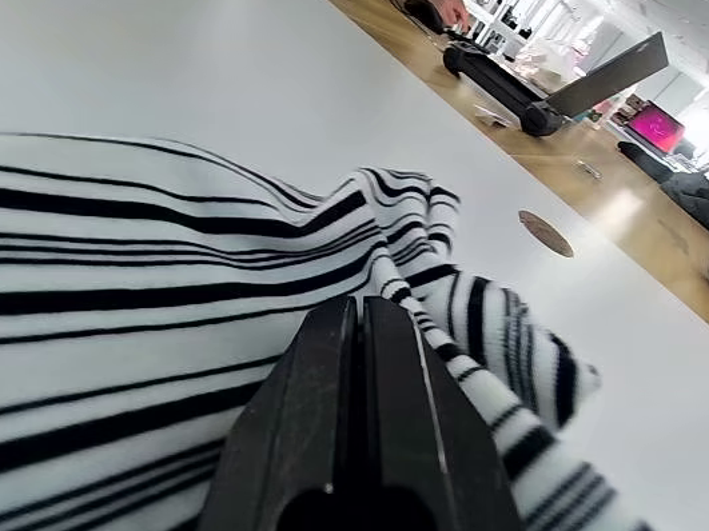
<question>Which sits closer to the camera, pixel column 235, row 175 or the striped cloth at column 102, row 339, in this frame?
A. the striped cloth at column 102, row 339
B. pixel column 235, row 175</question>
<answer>A</answer>
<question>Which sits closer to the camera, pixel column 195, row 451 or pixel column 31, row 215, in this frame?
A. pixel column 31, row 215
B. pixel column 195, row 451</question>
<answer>B</answer>
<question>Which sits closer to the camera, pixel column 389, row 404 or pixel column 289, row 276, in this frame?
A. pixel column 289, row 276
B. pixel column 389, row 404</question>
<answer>B</answer>
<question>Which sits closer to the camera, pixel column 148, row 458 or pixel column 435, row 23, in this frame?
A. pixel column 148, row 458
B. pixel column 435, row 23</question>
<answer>A</answer>
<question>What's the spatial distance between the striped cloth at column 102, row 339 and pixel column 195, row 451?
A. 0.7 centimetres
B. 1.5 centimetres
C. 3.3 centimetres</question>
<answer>C</answer>
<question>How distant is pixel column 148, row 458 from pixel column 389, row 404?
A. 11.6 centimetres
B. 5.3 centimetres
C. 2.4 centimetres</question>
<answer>B</answer>
